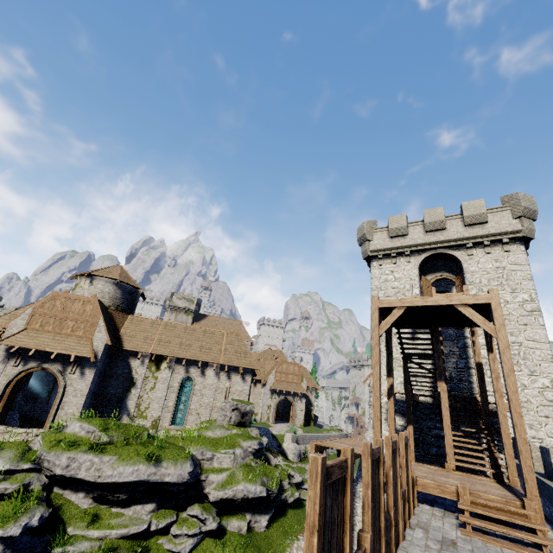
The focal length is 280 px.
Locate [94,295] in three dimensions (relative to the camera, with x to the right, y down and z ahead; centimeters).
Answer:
(-1453, 155, 2209)

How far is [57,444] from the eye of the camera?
13594 millimetres

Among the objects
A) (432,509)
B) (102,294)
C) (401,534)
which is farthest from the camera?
(102,294)

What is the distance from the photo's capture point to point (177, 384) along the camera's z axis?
2350 centimetres

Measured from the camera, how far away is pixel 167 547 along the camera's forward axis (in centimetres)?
1355

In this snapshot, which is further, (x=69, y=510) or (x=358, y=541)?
(x=69, y=510)

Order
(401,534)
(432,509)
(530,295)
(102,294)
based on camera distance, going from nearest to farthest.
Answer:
(401,534) < (432,509) < (530,295) < (102,294)

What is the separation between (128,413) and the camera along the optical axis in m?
21.7

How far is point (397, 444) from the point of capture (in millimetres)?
6430

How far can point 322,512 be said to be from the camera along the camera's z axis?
2631 millimetres

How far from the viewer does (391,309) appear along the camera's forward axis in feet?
36.7

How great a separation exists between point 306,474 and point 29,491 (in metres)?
20.6

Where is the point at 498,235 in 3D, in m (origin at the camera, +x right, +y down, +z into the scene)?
(15.09, -2.78, 18.75)

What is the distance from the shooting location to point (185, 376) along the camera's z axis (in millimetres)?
23875

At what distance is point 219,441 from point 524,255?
76.9 ft

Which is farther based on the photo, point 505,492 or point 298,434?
point 298,434

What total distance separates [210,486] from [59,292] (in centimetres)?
1740

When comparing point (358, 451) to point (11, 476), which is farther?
point (358, 451)

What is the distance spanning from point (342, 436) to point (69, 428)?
36.5m

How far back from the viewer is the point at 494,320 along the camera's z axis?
356 inches

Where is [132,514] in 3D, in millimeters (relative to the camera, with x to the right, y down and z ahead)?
(-7134, 11804, 13711)

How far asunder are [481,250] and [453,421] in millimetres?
12280

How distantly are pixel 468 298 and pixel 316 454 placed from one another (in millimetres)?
9370
